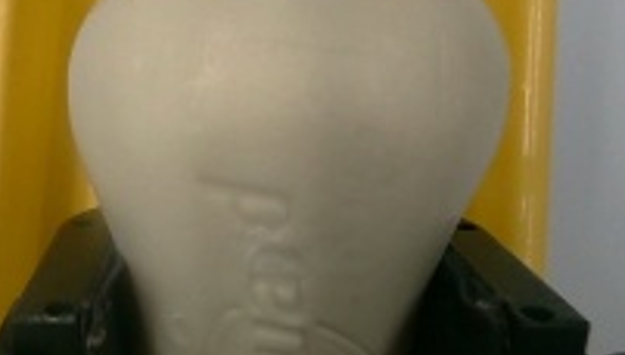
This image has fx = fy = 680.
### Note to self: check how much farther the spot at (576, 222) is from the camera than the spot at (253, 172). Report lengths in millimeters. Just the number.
91

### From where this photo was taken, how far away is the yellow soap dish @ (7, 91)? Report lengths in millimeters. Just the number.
100

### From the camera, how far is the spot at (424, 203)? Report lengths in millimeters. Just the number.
69

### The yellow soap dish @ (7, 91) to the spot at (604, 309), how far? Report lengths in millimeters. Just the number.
127

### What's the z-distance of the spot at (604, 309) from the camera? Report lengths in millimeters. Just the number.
152

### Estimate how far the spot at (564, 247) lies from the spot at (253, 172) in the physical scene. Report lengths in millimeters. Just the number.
108

